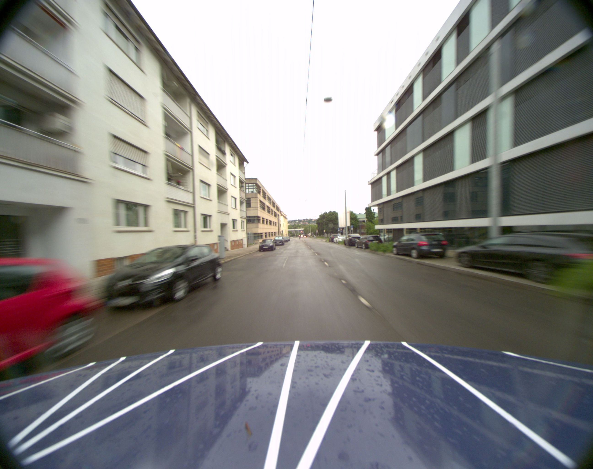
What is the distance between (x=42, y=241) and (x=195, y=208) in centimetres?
902

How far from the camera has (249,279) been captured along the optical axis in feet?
27.7

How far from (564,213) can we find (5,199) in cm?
1996

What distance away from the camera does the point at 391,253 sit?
16.2 meters

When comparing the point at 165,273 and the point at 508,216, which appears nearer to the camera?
the point at 165,273

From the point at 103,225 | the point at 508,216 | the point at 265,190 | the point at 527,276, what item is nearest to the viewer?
the point at 527,276

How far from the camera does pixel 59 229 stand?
708cm

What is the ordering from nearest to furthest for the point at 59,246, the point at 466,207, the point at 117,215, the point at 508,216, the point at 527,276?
the point at 527,276 → the point at 59,246 → the point at 117,215 → the point at 508,216 → the point at 466,207

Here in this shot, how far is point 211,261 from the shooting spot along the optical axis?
7.61 metres

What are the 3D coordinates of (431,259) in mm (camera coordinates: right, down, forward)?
(7888, 1329, 12268)

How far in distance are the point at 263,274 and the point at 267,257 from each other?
26.4ft

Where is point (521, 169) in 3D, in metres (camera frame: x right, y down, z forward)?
(11.67, -3.50, 10.84)

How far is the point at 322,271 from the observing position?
9.37 m

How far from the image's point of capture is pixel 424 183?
18725 mm

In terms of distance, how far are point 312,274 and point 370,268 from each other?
9.51ft

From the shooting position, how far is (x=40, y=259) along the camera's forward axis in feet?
23.4

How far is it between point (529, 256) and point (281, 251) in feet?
60.9

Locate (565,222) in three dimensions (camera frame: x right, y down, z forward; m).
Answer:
(11.46, -0.60, 8.92)

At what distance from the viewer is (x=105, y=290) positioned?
182 inches

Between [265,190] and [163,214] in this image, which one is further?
[265,190]

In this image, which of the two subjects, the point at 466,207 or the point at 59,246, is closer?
the point at 59,246

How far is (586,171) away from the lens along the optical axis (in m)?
8.45

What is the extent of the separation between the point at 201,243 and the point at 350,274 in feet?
41.8
